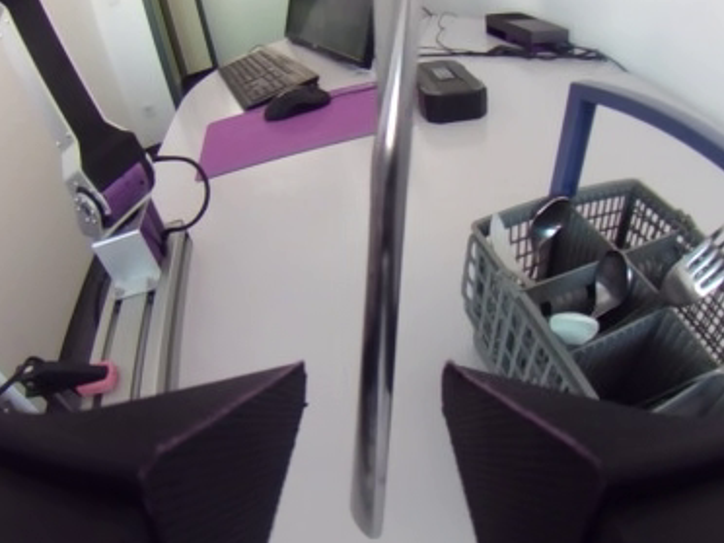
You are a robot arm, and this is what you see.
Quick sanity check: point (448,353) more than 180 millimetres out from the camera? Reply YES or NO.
YES
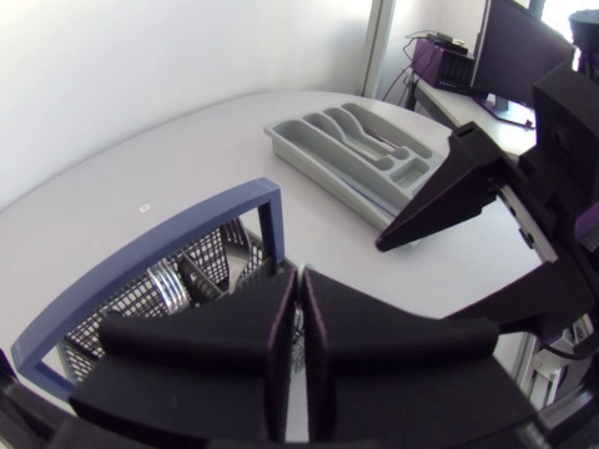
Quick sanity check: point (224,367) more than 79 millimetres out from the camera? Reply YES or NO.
NO
